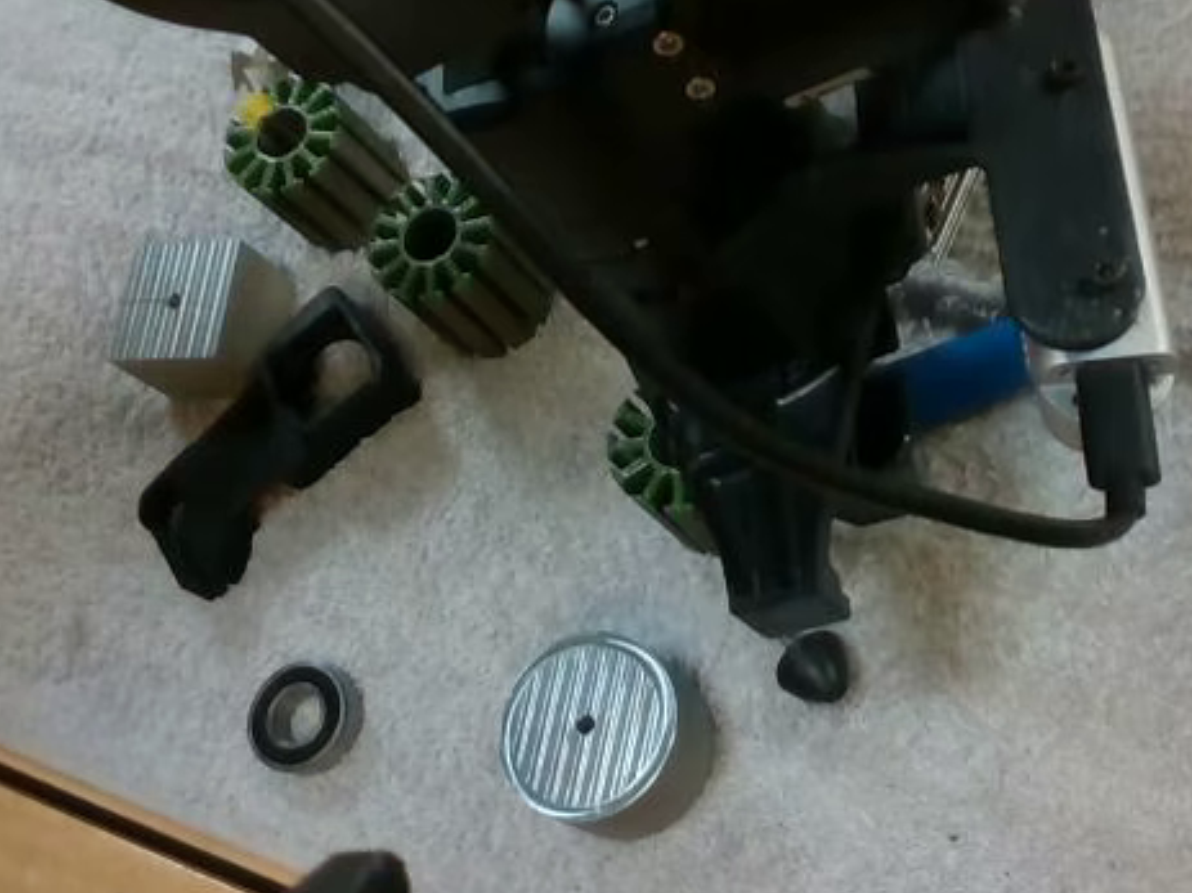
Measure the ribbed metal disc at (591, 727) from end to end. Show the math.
Actual size: about 4.8 cm
Edges: (523, 796), (658, 661)
Apparent size = sqrt((658 - 523)^2 + (796 - 661)^2) = 191 px
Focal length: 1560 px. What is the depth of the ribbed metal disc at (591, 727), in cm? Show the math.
Distance = focal length * actual size / apparent size = 1560 * 4.8 / 191 = 39.2 cm
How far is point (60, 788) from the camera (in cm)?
47.2
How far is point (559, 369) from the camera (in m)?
0.47
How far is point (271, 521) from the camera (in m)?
0.48
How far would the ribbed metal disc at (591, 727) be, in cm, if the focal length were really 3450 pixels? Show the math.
Distance = focal length * actual size / apparent size = 3450 * 4.8 / 191 = 86.7 cm
